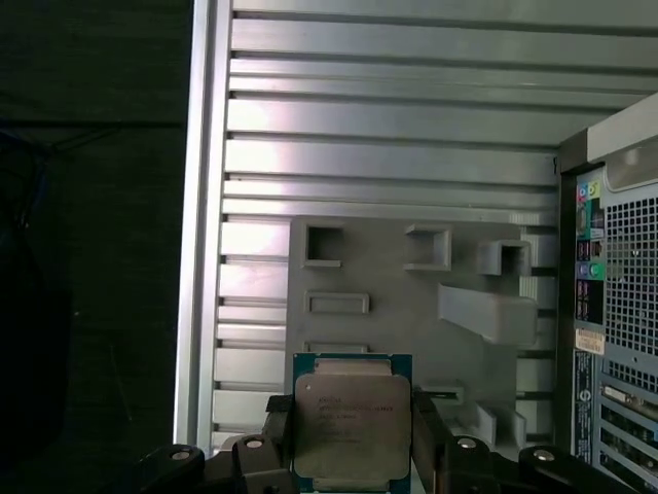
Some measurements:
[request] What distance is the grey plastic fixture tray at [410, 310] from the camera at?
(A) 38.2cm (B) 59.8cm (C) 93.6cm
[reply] A
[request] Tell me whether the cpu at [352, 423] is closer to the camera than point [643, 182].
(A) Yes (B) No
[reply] A
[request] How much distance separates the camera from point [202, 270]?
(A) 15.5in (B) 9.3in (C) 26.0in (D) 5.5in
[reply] A
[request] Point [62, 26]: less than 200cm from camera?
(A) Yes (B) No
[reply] A
